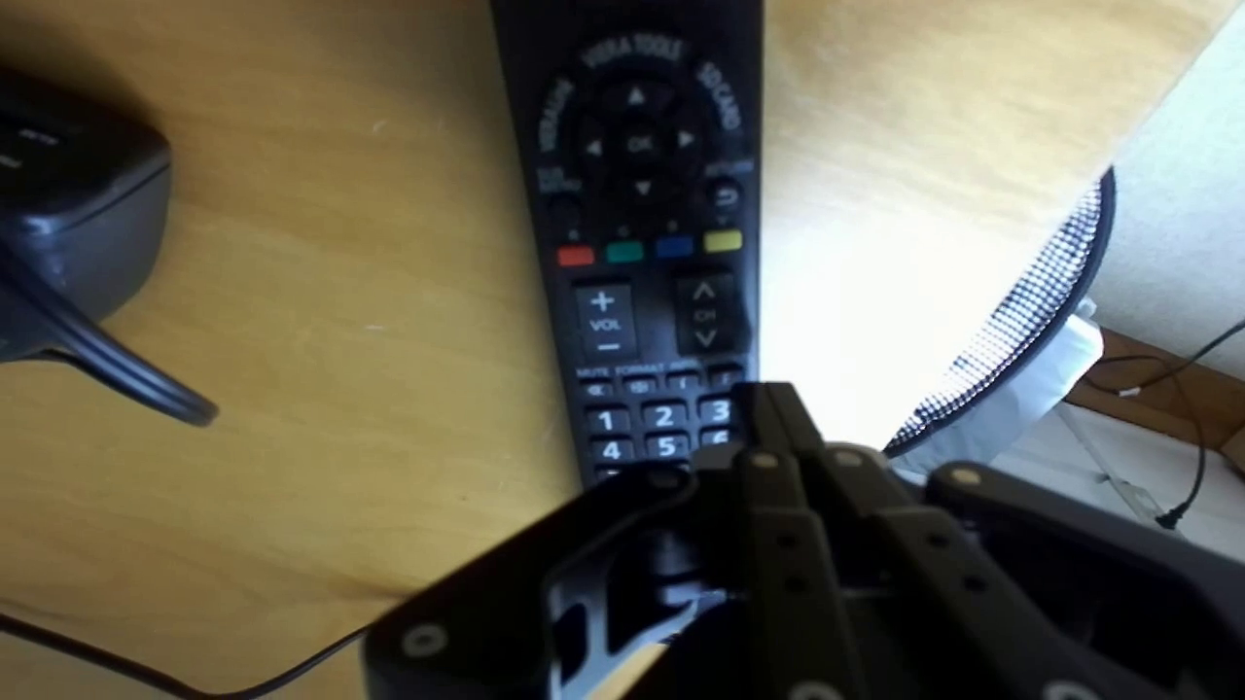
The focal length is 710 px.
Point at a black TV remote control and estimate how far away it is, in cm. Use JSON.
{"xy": [633, 71], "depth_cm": 13.4}
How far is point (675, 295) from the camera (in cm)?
16.1
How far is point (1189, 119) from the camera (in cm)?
92.2
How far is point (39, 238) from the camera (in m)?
0.137
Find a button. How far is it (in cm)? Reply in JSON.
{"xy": [603, 299], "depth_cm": 16.3}
